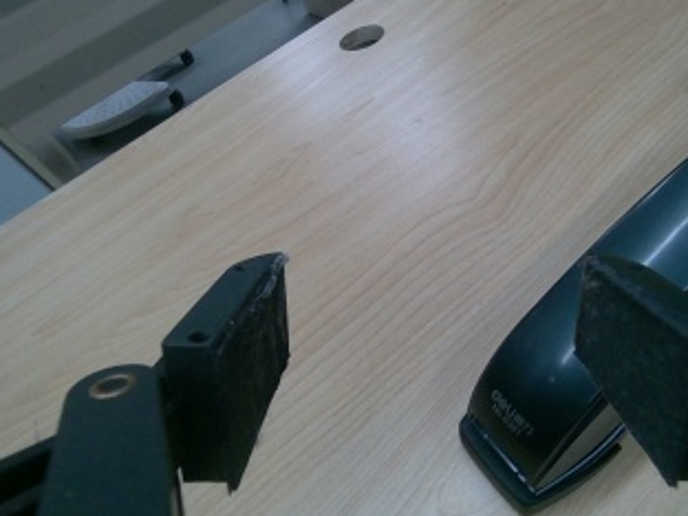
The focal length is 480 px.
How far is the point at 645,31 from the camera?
0.356 meters

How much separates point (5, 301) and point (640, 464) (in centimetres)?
46.0

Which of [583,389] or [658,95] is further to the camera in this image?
[658,95]

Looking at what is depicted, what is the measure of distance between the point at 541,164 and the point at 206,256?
9.71 inches

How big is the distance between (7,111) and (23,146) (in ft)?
0.298

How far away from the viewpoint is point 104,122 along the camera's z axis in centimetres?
179.0

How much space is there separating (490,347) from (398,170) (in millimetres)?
159

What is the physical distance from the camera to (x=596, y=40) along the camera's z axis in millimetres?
370

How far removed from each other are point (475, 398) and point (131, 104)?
1.904 meters

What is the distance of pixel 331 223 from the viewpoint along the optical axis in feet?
1.119

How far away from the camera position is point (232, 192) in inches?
15.82

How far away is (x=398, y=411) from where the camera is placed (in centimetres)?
24.0

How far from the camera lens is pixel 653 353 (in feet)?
0.239

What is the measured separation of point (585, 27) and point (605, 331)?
394mm

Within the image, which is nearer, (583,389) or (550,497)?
(583,389)

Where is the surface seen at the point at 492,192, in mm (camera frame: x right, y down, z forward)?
(98, -43, 307)

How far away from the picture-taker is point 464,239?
0.292 metres

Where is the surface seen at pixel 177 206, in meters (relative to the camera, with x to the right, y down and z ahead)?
(-0.139, -0.044, 0.416)

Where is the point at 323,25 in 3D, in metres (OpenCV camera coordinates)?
(-0.023, -0.266, 0.548)

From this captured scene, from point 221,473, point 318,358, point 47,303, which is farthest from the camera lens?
point 47,303

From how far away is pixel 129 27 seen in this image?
1.305 metres

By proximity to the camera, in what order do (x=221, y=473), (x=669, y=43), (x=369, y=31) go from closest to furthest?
(x=221, y=473) < (x=669, y=43) < (x=369, y=31)

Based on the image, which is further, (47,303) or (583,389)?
(47,303)
